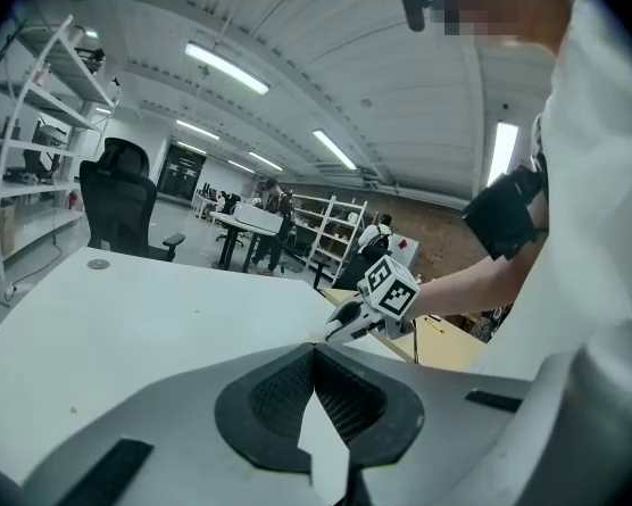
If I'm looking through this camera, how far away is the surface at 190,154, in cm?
431.7 cm

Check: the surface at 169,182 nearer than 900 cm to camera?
Yes

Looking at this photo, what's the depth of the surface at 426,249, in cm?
307.5 cm

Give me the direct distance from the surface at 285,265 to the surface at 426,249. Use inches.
115.0 in

